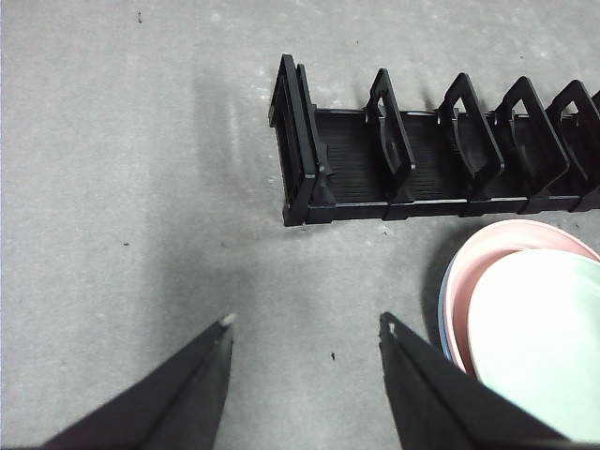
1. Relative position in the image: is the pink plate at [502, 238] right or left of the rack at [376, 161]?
Right.
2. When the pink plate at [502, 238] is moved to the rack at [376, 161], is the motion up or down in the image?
Up.
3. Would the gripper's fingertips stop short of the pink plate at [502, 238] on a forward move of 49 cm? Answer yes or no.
No.
